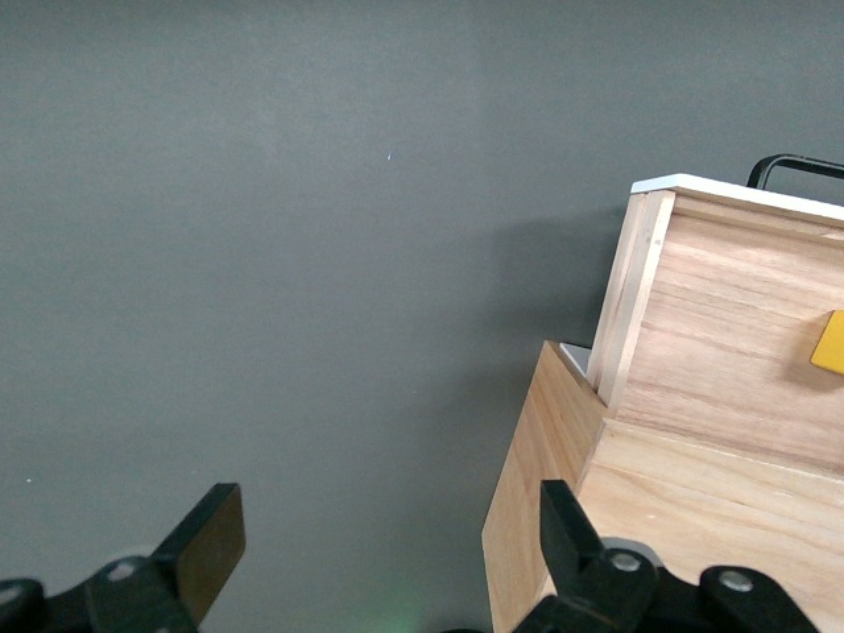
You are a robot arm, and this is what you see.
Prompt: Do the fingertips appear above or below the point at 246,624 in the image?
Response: Above

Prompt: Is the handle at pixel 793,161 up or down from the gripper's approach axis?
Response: Up

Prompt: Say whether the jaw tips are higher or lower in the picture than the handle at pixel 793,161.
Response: Lower

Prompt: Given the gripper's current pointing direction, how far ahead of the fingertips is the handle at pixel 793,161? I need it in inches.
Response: 8.9 inches

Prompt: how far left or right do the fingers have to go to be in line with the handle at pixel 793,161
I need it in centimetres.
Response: Right 28.1 centimetres

